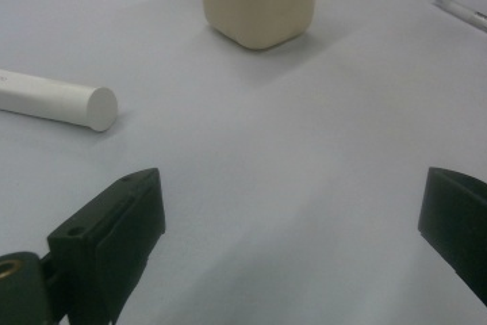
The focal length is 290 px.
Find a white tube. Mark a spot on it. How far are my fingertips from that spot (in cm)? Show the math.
Where the fingertips would meet: at (289, 179), depth ≈ 11.2 cm
White tube: at (46, 98), depth ≈ 17.0 cm
Forward = object depth - fingertip depth = 17.0 - 11.2 = 5.8 cm
Right of the fingertips ≈ -13.6 cm
Down from the fingertips ≈ -4.4 cm
Straight-line distance = √(forward² + right² + down²) = √(5.8² + (-13.6)² + (-4.4)²) = 15.4 cm
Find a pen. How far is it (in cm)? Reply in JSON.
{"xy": [474, 16], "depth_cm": 30.7}
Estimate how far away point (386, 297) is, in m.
0.13
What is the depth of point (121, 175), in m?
0.16
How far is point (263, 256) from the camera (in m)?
0.14
